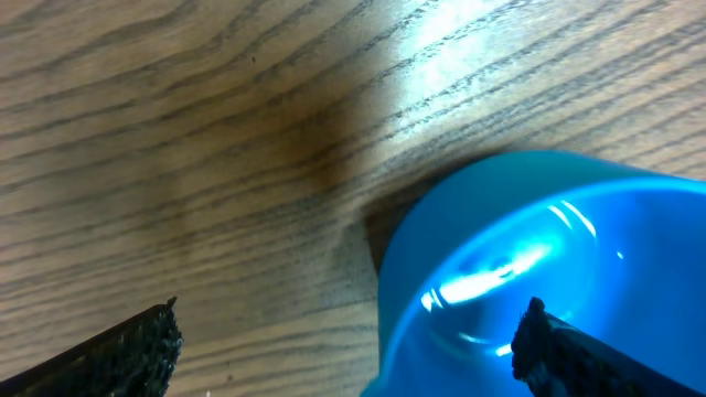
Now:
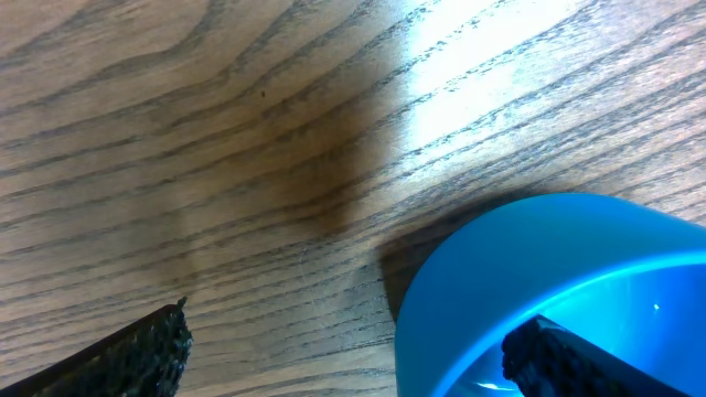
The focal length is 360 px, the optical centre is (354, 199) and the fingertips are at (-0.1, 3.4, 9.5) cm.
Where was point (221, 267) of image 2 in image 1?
[216, 227]
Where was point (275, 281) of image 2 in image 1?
[267, 240]
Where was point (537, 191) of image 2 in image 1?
[510, 152]
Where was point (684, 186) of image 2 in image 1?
[647, 148]
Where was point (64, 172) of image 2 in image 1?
[67, 135]
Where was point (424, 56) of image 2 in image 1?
[403, 23]
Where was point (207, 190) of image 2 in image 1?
[203, 152]
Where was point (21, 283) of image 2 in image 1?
[27, 244]
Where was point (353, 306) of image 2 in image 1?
[340, 264]
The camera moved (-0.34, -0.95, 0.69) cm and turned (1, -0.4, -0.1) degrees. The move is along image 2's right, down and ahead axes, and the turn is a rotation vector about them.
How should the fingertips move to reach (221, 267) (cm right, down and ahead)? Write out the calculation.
In image 1: (216, 227)
Lens distortion: small
Without the rotation = (216, 227) rotated by (-1, 0.4, 0.1) degrees = (219, 233)
Parallax in y = 233 - 267 = -34 px
Pixels from centre = 233 - 199 = 34 px
Depth = (focal length * move down - pixels from centre * move ahead) / parallax = (360 * (-0.95) - 34 * 0.69) / (-34) = (-342 - 23.46) / (-34) = -365.46 / (-34) = 10.7 cm
Right of the camera = (x - centre x) * depth / focal length = (221 - 354) * 10.7 / 360 = -4.0 cm
Down from the camera = (y - centre y) * depth / focal length = (267 - 199) * 10.7 / 360 = 2.0 cm
Offset = (right, down, depth) - fingertips = (-4.0, 2.0, 10.7) - (-0.1, 3.4, 9.5) = (-3.9, -1.4, 1.2) cm
Is that point where the fingertips would close? no
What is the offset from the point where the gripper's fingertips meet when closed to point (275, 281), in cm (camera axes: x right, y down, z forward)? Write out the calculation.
In image 1: (267, 240)
Lens distortion: small
Without the rotation = (267, 240) rotated by (-1, 0.4, 0.1) degrees = (269, 246)
Parallax in y = 246 - 281 = -35 px
Pixels from centre = 246 - 199 = 47 px
Depth = (focal length * move down - pixels from centre * move ahead) / parallax = (360 * (-0.95) - 47 * 0.69) / (-35) = (-342 - 32.43) / (-35) = -374.43 / (-35) = 10.7 cm
Right of the camera = (x - centre x) * depth / focal length = (275 - 354) * 10.7 / 360 = -2.3 cm
Down from the camera = (y - centre y) * depth / focal length = (281 - 199) * 10.7 / 360 = 2.4 cm
Offset = (right, down, depth) - fingertips = (-2.3, 2.4, 10.7) - (-0.1, 3.4, 9.5) = (-2.2, -1.0, 1.2) cm
Is that point where the fingertips would close? maybe
